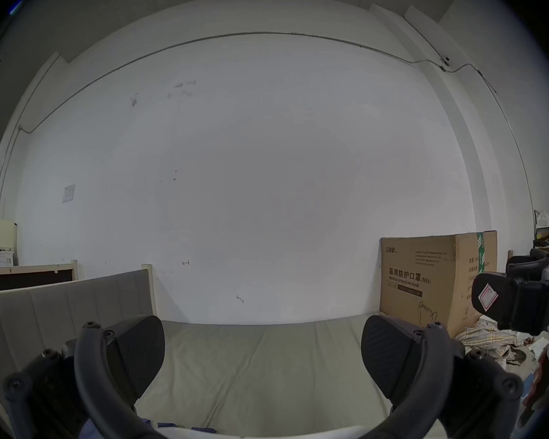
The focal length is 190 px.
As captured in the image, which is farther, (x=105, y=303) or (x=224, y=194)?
(x=224, y=194)

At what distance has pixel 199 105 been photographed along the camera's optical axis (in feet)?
3.855

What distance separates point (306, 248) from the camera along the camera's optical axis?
1090 mm

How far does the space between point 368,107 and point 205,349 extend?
1.943m

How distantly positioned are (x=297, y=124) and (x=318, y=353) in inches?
53.00

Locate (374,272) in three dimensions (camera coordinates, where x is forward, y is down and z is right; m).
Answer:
(1.094, 0.342, 0.667)

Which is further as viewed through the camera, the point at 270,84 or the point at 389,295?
the point at 270,84

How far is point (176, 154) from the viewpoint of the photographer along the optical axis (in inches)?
43.95

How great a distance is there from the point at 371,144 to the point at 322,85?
0.615 meters

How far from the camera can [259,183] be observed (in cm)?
112.3

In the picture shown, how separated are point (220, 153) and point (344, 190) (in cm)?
83.1

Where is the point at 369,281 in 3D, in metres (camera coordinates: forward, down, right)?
(1.086, 0.394, 0.631)

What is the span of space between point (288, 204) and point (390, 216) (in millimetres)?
726

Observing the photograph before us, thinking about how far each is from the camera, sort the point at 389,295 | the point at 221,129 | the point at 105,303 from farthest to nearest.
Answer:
the point at 221,129 > the point at 389,295 > the point at 105,303

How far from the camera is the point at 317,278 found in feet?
3.511

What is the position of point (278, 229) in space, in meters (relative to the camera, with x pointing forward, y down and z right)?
(1.095, 0.058, 0.023)

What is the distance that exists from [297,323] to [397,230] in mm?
918

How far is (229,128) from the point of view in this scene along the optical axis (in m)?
1.160

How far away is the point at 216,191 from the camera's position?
1100 millimetres

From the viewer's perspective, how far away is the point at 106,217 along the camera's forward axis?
3.375 ft

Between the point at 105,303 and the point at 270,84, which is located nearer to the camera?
the point at 105,303

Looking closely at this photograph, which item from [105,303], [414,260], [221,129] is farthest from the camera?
[221,129]

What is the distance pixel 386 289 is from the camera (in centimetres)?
101.7
